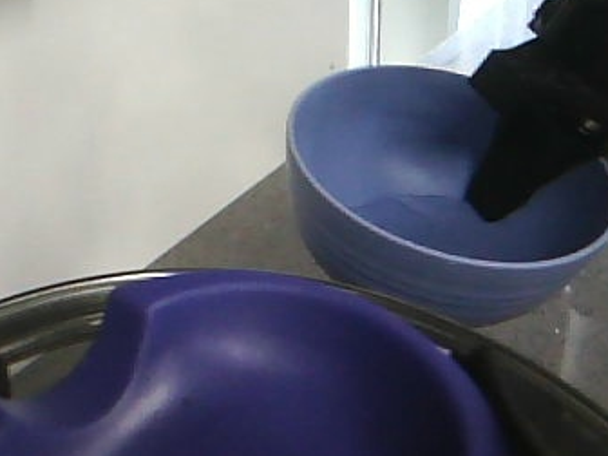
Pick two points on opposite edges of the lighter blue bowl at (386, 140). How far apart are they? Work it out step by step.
Actual size ≈ 14.6 cm
Edges: (287, 138), (602, 248)
Size in pixels = √((602 - 287)² + (248 - 138)²) = 334 px
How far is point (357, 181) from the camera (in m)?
0.461
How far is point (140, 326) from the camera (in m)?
0.107
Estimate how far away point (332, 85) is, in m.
0.452
